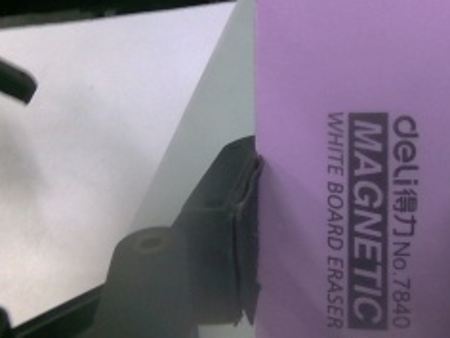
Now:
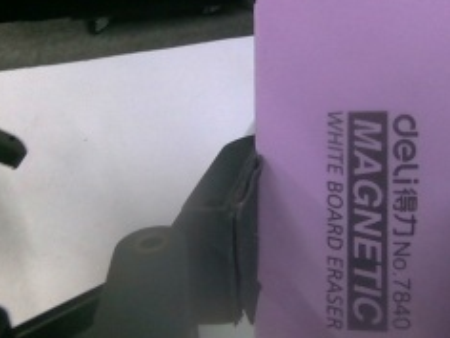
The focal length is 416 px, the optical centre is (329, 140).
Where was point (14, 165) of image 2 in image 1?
[25, 100]
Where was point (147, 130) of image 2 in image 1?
[153, 80]
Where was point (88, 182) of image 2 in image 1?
[96, 124]
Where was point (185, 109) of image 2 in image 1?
[189, 63]
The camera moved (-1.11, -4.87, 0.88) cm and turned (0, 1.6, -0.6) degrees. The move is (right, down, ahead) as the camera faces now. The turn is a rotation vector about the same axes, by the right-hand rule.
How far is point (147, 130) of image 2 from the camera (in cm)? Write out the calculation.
Match in image 1: (153, 80)
Lens distortion: small
Corrected for the turn = (153, 80) rotated by (0, -1.6, 0.6) degrees = (140, 77)
Disparity in y = 77 - 130 = -53 px
Pixels from centre = 77 - 140 = -63 px
Depth = (focal length * move down - pixels from centre * move ahead) / disparity = (416 * (-4.87) - (-63) * 0.88) / (-53) = (-2025.92 - (-55.44)) / (-53) = -1970.48 / (-53) = 37.2 cm
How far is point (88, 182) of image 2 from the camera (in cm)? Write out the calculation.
Match in image 1: (96, 124)
Lens distortion: small
Corrected for the turn = (96, 124) rotated by (0, -1.6, 0.6) degrees = (81, 121)
Disparity in y = 121 - 182 = -61 px
Pixels from centre = 121 - 140 = -19 px
Depth = (focal length * move down - pixels from centre * move ahead) / disparity = (416 * (-4.87) - (-19) * 0.88) / (-61) = (-2025.92 - (-16.72)) / (-61) = -2009.2 / (-61) = 32.9 cm
